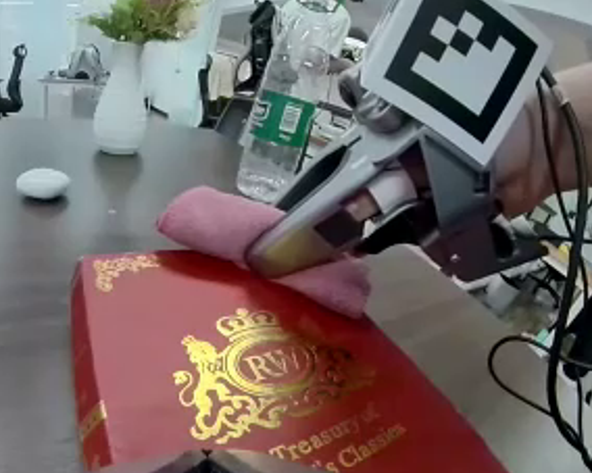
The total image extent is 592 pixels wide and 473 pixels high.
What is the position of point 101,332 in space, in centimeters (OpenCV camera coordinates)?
(-8.8, 4.3, 12.0)

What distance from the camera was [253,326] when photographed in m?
0.165

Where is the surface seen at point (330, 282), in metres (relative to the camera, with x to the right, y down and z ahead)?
(0.023, 0.029, 0.207)

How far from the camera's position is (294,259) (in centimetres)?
19.2

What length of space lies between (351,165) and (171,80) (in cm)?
521.9

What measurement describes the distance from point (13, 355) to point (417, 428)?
23.2 cm

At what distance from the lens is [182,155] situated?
2.098 ft

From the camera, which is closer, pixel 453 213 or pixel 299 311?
pixel 453 213

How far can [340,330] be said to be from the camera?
0.623ft

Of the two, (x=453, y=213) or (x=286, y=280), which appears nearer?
(x=453, y=213)

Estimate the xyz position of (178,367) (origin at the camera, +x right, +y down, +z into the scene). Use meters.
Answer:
(-0.050, 0.057, 0.122)

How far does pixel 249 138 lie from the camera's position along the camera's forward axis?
0.481 m

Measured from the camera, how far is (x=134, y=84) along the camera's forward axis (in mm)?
507

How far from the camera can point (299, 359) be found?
15.6cm

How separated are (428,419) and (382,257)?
338mm

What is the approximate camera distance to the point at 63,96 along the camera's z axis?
314.8 centimetres

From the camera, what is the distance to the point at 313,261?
0.191 meters

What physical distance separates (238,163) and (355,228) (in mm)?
570

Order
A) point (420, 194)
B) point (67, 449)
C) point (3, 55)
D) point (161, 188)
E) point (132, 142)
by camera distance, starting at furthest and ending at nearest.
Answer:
point (3, 55) > point (132, 142) > point (161, 188) > point (420, 194) > point (67, 449)

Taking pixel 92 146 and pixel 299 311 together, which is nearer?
pixel 299 311

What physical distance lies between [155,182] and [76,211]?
0.527 ft

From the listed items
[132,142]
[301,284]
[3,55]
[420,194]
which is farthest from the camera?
[3,55]

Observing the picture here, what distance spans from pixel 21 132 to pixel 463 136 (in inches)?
31.15
